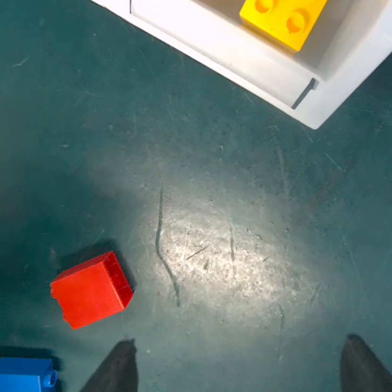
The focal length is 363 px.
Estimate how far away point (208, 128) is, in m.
0.216
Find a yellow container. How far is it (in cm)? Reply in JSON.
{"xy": [382, 39], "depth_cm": 12.9}
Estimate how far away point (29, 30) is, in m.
0.214
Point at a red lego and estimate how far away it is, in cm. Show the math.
Location: (92, 291)
Opposite edges: (59, 305), (126, 276)
Apparent size = sqrt((126 - 59)**2 + (305 - 276)**2) = 73 px
Actual size ~ 4.4 cm
Depth = focal length * actual size / apparent size = 363 * 4.4 / 73 = 21.9 cm
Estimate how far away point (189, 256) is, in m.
0.230
